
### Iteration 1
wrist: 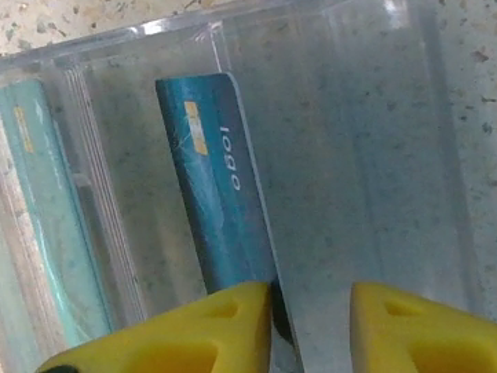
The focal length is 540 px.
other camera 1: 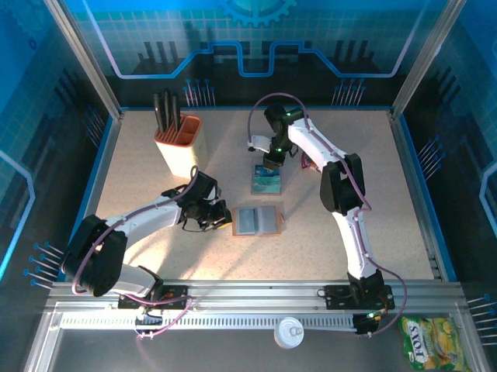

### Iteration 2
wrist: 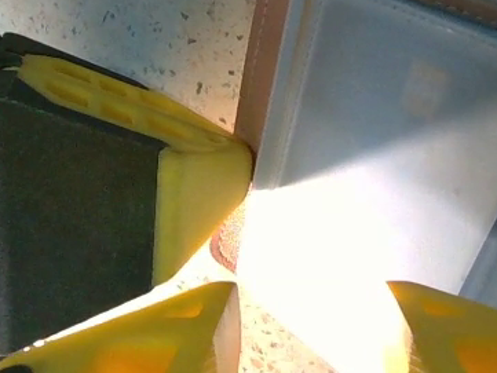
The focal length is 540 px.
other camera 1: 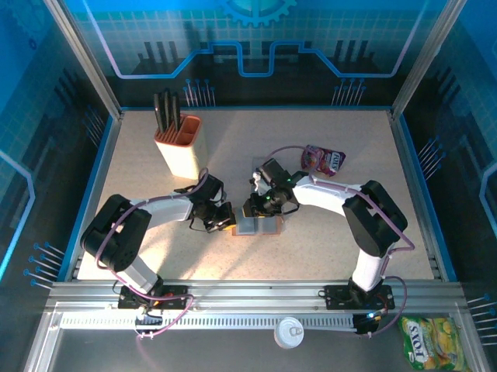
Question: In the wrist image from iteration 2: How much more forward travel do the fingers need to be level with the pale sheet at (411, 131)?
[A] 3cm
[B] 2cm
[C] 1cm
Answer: A

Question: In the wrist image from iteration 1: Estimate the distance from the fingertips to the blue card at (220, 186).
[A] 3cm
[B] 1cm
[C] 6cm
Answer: A

